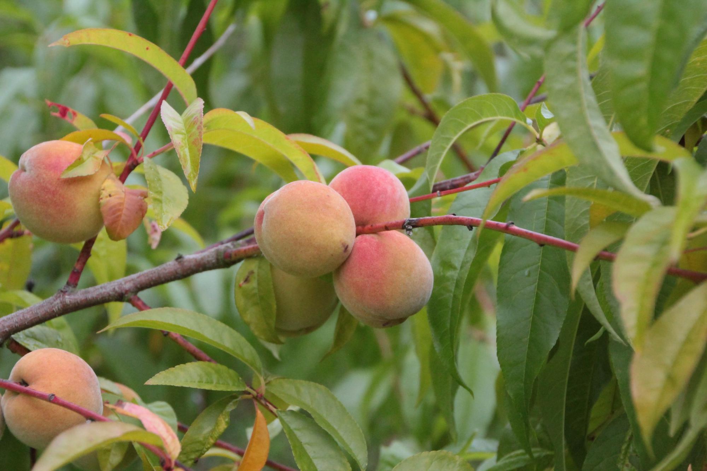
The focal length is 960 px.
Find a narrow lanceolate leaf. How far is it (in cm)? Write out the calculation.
Position in the image: (530, 300)
Edges: (526, 449), (543, 178)
Span in pixels = sqrt((543 - 526)^2 + (449 - 178)^2) = 272 px
Actual span: about 15.6 cm
Depth = focal length * actual span / span in pixels = 960 * 15.6 / 272 = 55.1 cm
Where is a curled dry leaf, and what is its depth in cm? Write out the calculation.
Position in the image: (151, 425)
Edges: (118, 400), (181, 448)
Span in pixels = sqrt((181 - 118)^2 + (448 - 400)^2) = 79 px
Actual span: about 4.4 cm
Depth = focal length * actual span / span in pixels = 960 * 4.4 / 79 = 53.5 cm
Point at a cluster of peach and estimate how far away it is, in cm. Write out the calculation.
Position in the image: (336, 248)
Edges: (258, 209), (430, 293)
Span in pixels = sqrt((430 - 258)^2 + (293 - 209)^2) = 191 px
Actual span: about 10.7 cm
Depth = focal length * actual span / span in pixels = 960 * 10.7 / 191 = 53.8 cm
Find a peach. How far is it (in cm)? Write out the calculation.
Position in the image: (56, 194)
Edges: (30, 148), (82, 240)
Span in pixels = sqrt((82 - 30)^2 + (240 - 148)^2) = 106 px
Actual span: about 6.3 cm
Depth = focal length * actual span / span in pixels = 960 * 6.3 / 106 = 57.1 cm
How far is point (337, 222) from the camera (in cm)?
53.2
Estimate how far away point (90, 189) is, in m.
0.573
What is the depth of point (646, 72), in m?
0.410
